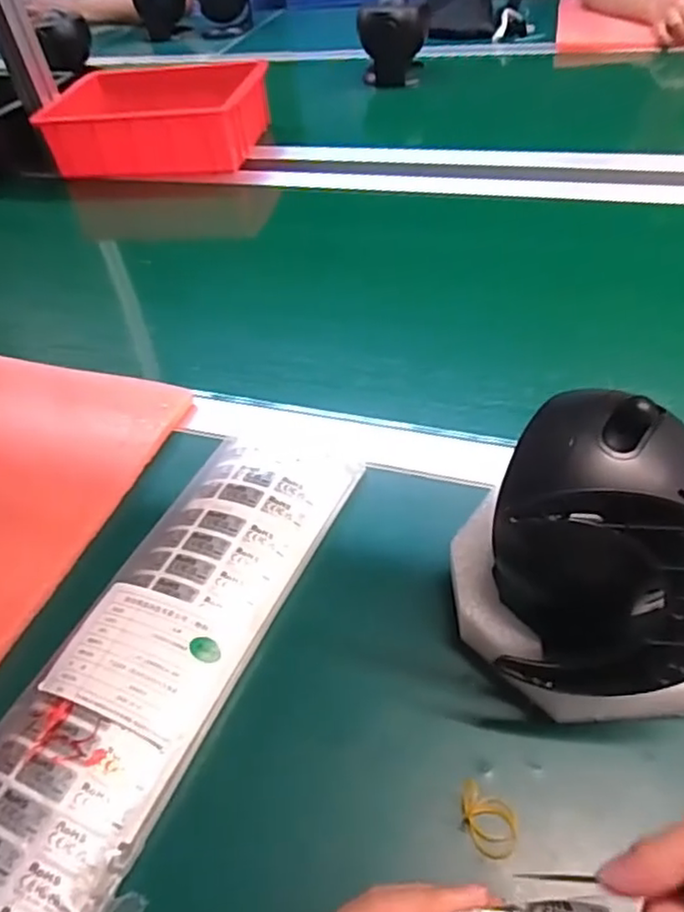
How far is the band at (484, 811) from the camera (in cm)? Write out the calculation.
Endpoints: (460, 794), (514, 848)
True size ≈ 3.7 cm
Size in pixels = √((514 − 460)² + (848 − 794)²) = 76 px
Focal length ≈ 650 px
Distance = focal length × true size / size in pixels = 650 × 3.7 / 76 = 31.6 cm
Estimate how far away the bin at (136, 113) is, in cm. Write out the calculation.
Endpoints: (32, 126), (269, 111)
True size ≈ 33.8 cm
Size in pixels = √((269 − 32)² + (126 − 111)²) = 237 px
Distance = focal length × true size / size in pixels = 650 × 33.8 / 237 = 92.7 cm
